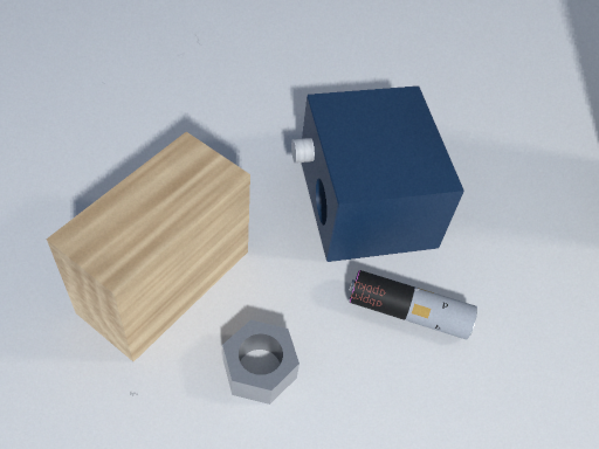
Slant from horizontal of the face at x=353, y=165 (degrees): 0
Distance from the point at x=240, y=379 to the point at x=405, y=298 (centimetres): 7.3
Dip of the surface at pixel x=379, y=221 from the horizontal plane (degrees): 90
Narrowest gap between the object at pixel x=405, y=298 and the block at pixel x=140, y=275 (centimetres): 4.7
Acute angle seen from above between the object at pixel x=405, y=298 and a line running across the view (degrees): 18
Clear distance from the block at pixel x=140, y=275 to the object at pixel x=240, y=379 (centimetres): 2.6
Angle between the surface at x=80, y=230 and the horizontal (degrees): 0
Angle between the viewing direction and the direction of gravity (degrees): 36
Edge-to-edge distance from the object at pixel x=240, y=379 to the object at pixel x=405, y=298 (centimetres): 3.1
